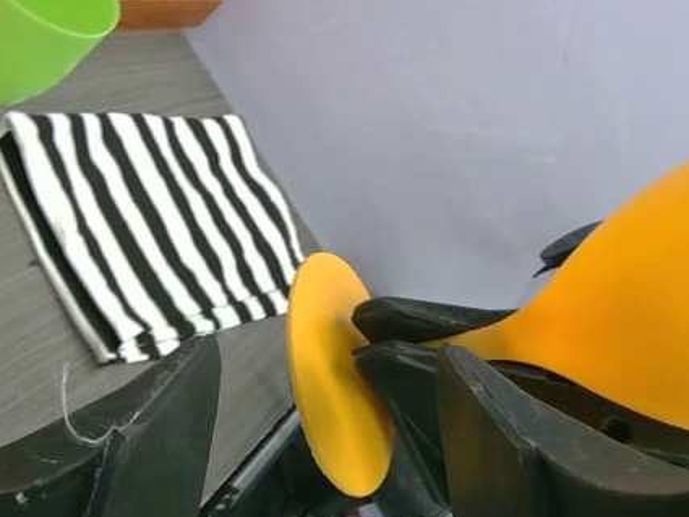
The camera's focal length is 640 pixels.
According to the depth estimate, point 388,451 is 18.9 centimetres from the camera.
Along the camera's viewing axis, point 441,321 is 18.0 centimetres out.
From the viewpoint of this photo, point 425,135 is 70.1 centimetres away.
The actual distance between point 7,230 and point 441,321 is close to 35.2 centimetres.
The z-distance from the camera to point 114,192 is 50.2 centimetres.
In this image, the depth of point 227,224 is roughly 59.4 centimetres.
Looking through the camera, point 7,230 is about 42.1 centimetres away.
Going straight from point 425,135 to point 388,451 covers 55.2 centimetres.
